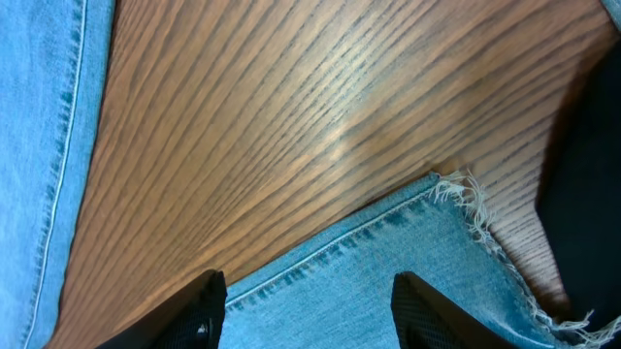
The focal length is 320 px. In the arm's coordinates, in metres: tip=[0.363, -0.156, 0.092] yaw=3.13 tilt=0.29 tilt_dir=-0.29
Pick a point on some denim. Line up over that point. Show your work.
Denim: pixel (54, 32)
Spot straight below the gripper: (356, 177)
Offset right in the image ≈ -0.216 m
Offset up in the image ≈ 0.083 m
Image right, in the arm's axes = (cos(yaw), sin(yaw)) = (cos(3.13), sin(3.13)) = (-1.000, 0.012)
Image up, in the arm's axes = (-sin(yaw), cos(yaw)) = (-0.012, -1.000)
Move = offset right × image right + offset up × image up = -0.216 × (-1.000, 0.012) + 0.083 × (-0.012, -1.000) = (0.215, -0.086) m
Goal = tip + move = (0.363, -0.156) + (0.215, -0.086) = (0.578, -0.242) m
Length of the move = √(0.215² + (-0.086)²) = 0.232 m
Lined up to begin with (within 0.02 m)? 0.232 ≥ 0.02, so no
